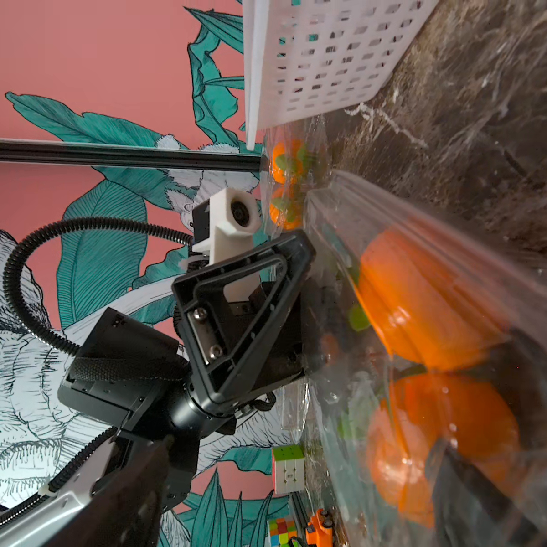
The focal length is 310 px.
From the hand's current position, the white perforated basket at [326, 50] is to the right.
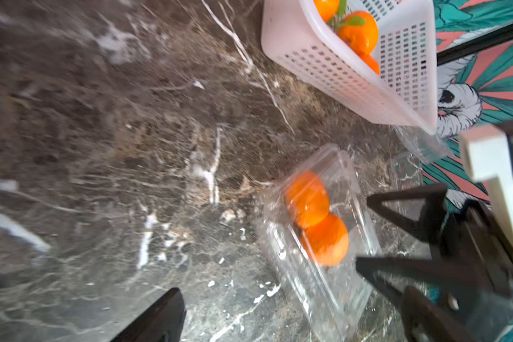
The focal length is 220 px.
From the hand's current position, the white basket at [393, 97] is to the right.
